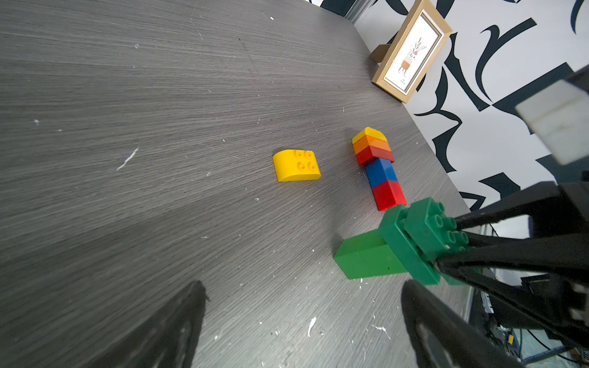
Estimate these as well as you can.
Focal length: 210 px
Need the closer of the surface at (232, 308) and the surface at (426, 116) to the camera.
Between the surface at (232, 308) and the surface at (426, 116), the one closer to the camera is the surface at (232, 308).
